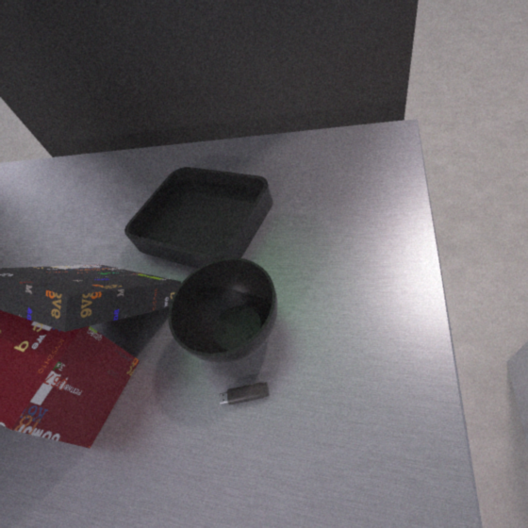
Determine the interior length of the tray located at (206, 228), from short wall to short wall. About 13.1 cm.
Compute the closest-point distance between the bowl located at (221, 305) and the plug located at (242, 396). About 2.0 cm.
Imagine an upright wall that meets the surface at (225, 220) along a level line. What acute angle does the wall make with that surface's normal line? About 0°.
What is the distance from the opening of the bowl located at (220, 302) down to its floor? About 4.4 cm.
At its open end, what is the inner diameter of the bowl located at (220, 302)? About 8.2 cm.
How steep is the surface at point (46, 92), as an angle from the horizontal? About 90°.
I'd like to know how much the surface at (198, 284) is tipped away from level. About 81°.
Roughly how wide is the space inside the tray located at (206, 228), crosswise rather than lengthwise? About 11.3 cm.
